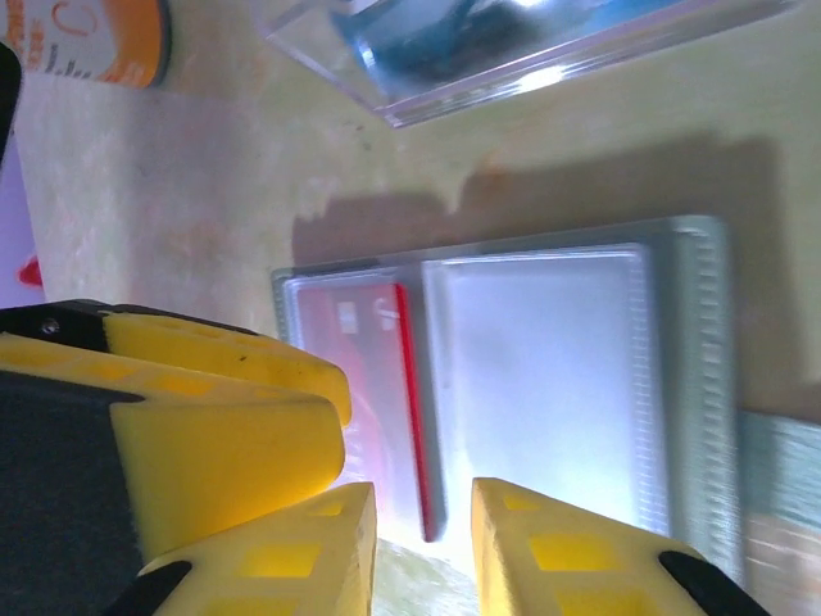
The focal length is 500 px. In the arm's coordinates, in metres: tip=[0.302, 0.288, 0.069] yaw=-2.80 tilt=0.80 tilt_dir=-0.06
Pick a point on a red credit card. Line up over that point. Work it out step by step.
Red credit card: pixel (354, 324)
Going straight down, the gripper lands at: (550, 429)
Error right in the picture ~ -0.070 m
Error up in the picture ~ 0.021 m
Picture right, in the arm's axes = (cos(yaw), sin(yaw)) = (cos(-2.80), sin(-2.80)) = (-0.942, -0.335)
Picture up, in the arm's axes = (-sin(yaw), cos(yaw)) = (0.335, -0.942)
Move = error right * picture right + error up * picture up = -0.070 * (-0.942, -0.335) + 0.021 * (0.335, -0.942) = (0.073, 0.004) m
New position = tip + move = (0.302, 0.288) + (0.073, 0.004) = (0.375, 0.292) m
Distance to move = sqrt(0.073**2 + 0.004**2) = 0.073 m
Lined up before the move (within 0.02 m)? 0.073 >= 0.02, so no
